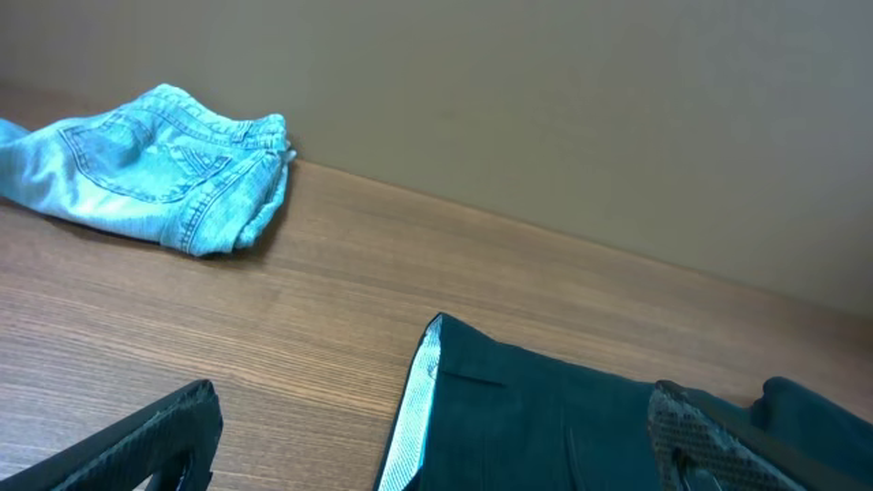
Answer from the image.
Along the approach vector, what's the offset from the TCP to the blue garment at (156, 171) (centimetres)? The blue garment at (156, 171): 33.7 centimetres.
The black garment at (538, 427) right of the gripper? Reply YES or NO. YES
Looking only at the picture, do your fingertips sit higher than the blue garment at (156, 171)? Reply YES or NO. NO.
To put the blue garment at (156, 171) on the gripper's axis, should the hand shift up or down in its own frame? Move the gripper down.
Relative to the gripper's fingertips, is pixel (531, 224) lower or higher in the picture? In the picture, pixel (531, 224) appears higher than the gripper's fingertips.
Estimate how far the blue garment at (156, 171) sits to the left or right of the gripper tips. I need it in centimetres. My estimate is 26.9 centimetres left.
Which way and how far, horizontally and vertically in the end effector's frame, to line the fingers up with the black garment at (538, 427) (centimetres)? You'd move 7.3 centimetres right and 18.7 centimetres down.
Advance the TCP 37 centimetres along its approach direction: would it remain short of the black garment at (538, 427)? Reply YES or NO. NO
